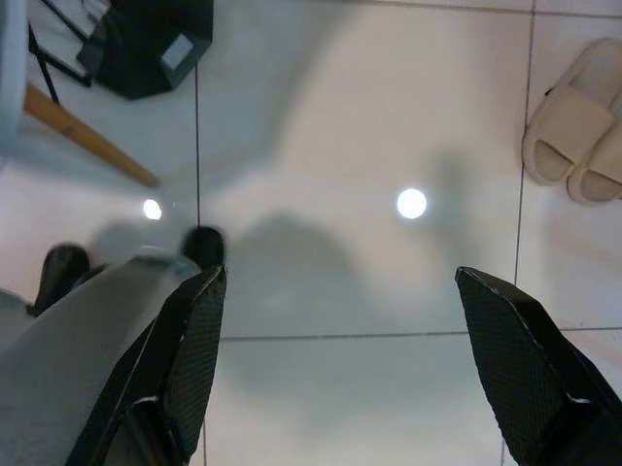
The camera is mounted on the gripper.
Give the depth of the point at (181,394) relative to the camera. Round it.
Its depth is about 7cm.
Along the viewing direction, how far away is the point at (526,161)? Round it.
The point at (526,161) sits about 65cm away.
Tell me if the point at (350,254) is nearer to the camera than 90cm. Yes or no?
Yes.
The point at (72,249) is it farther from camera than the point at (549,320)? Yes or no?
Yes.
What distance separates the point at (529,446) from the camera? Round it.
Approximately 8cm.
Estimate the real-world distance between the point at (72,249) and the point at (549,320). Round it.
That's roughly 64cm.
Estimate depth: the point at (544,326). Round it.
Looks like 8cm.
